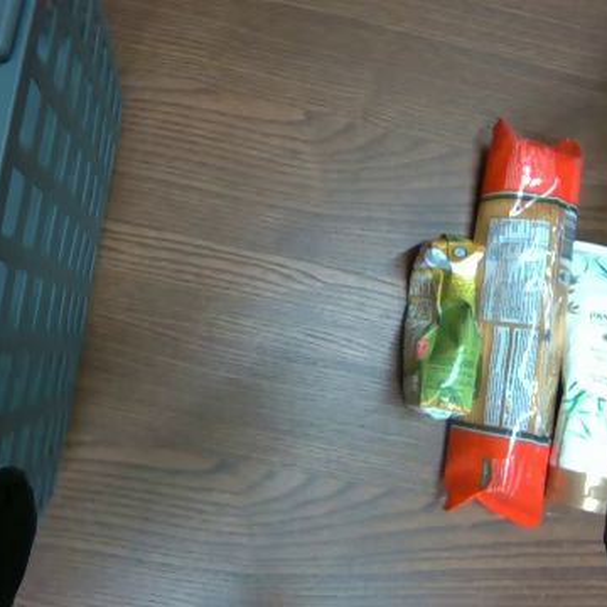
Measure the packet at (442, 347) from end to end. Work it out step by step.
True span ≈ 12.9 cm
Opposite edges: (441, 419), (444, 236)
Span in the image = sqrt((444 - 441)^2 + (419 - 236)^2) = 183 px
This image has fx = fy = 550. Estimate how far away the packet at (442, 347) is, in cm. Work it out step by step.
Depth = focal length * true span / span in the image = 550 * 12.9 / 183 = 38.8 cm
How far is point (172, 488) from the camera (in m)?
0.414
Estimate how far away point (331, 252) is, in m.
0.441
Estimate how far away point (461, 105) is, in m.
0.462
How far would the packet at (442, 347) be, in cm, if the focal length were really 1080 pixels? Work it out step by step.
Depth = focal length * true span / span in the image = 1080 * 12.9 / 183 = 76.1 cm
